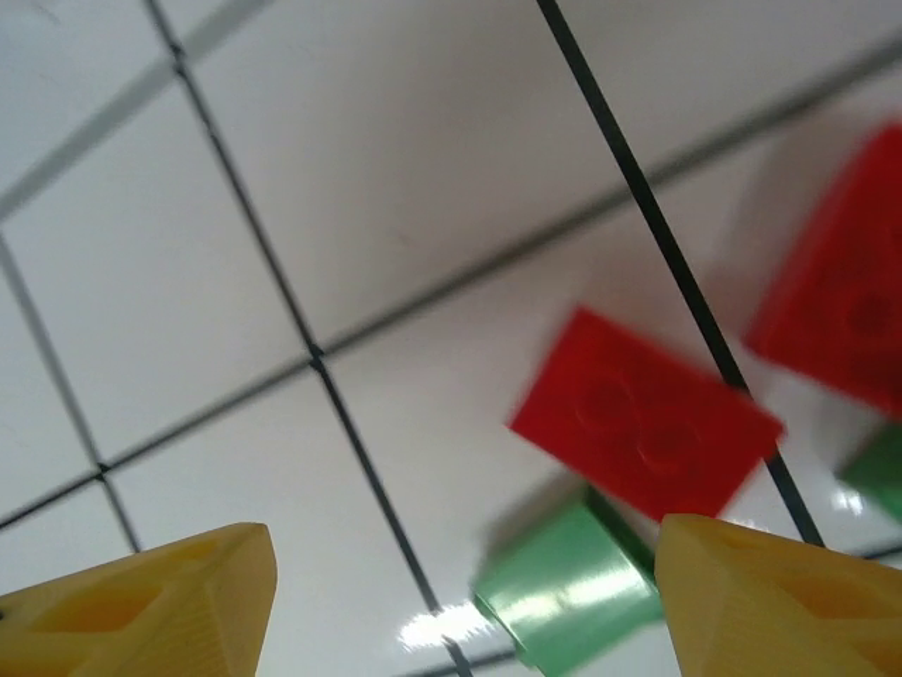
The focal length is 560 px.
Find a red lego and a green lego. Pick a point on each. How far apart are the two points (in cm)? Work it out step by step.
Red lego: at (656, 430), depth ~ 11.8 cm
Green lego: at (571, 588), depth ~ 13.7 cm
Difference across the image ~ 4.4 cm
Depth difference = 13.7 - 11.8 = 1.9 cm
Total distance = sqrt(difference across the image**2 + depth difference**2) = sqrt(4.4**2 + 1.9**2) = 4.8 cm
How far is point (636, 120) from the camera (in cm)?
13.1
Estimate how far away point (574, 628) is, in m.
0.14
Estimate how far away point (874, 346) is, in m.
0.10
